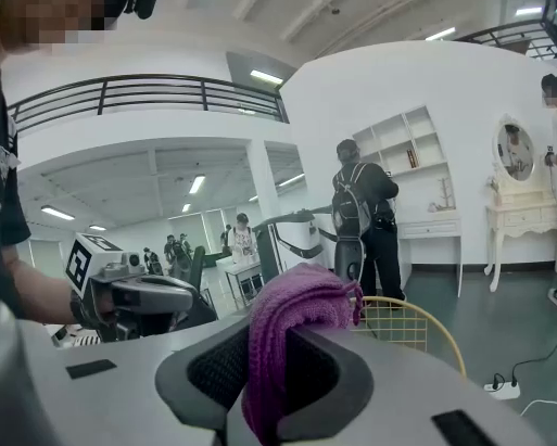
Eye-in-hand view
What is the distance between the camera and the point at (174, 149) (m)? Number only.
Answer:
2.327
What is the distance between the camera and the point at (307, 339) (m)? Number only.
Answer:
0.069
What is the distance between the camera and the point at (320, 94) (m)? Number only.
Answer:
2.256
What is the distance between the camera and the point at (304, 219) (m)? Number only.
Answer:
1.730
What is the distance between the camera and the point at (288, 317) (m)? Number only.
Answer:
0.078
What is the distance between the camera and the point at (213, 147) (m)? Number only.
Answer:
2.712
